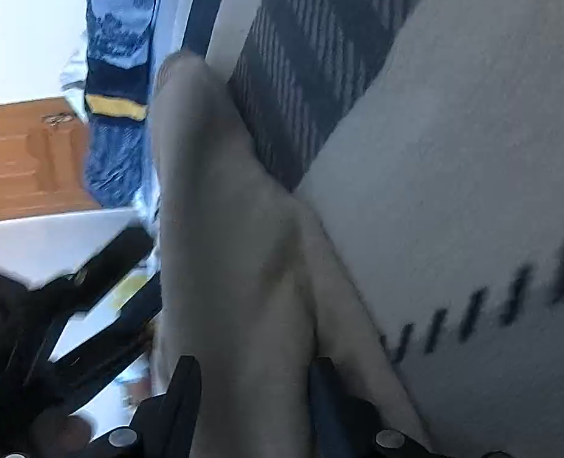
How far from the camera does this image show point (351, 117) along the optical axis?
0.132 meters

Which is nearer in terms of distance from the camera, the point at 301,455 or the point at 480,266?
the point at 480,266

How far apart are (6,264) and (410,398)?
252.7 cm

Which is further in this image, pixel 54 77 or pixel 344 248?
pixel 54 77

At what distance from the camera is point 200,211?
15.5cm

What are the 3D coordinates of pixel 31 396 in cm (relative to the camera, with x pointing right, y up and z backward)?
(-11.5, -7.5, -13.0)

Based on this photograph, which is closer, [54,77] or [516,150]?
[516,150]

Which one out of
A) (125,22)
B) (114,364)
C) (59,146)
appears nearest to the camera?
(114,364)

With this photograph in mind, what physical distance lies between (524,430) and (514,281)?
1.49 inches

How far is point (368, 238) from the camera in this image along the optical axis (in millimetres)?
130

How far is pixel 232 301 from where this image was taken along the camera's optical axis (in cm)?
14.0

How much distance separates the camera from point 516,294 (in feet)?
0.249

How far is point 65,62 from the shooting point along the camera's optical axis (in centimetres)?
142.6

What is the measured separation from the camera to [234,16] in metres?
0.234

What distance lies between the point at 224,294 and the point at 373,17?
0.384 feet

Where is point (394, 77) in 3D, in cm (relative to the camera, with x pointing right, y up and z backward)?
(3.6, 4.9, -10.9)

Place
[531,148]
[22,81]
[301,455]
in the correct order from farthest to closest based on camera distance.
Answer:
1. [22,81]
2. [301,455]
3. [531,148]

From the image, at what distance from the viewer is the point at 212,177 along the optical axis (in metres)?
0.164

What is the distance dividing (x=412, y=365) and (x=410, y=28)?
10.6cm

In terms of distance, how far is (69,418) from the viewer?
14.4 cm

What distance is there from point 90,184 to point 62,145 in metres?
1.213

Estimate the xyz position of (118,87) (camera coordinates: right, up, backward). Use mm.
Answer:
(-341, 311, -702)

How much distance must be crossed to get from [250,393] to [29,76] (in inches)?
75.59
